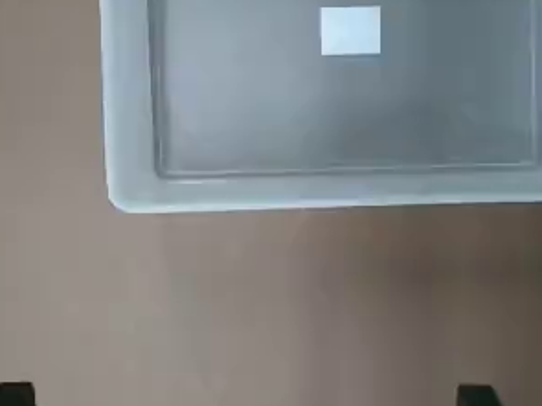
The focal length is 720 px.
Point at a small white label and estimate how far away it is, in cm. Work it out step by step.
Location: (351, 33)
Endpoints: (320, 30), (379, 30)
Size in pixels = 379 − 320 = 59 px
Real size ≈ 4.5 cm
Depth = focal length × real size ÷ size in pixels = 720 × 4.5 ÷ 59 = 54.9 cm
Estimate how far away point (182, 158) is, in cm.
55.5
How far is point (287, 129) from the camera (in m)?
0.554
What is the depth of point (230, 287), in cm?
55.8
